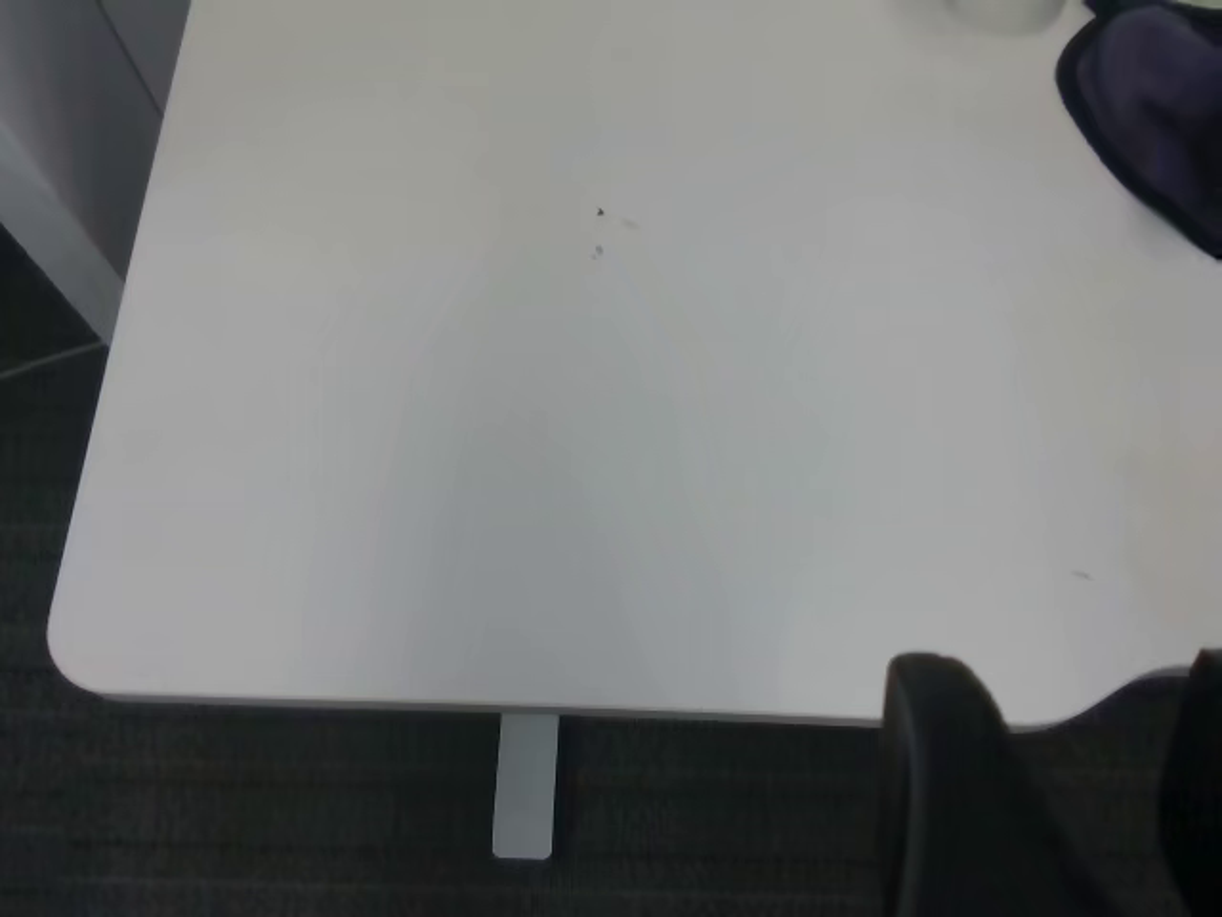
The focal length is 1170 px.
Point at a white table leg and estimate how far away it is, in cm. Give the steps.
Pixel: (524, 812)
Opposite edges: (497, 785), (554, 788)
Size in pixels = sqrt((554 - 497)^2 + (788 - 785)^2) = 57 px
Physical size ≈ 6.3 cm
Distance from the camera = focal length * physical size / size in pixels = 1170 * 6.3 / 57 = 129.3 cm
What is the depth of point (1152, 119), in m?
0.576
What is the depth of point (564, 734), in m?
1.332
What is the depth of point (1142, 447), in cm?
50.9
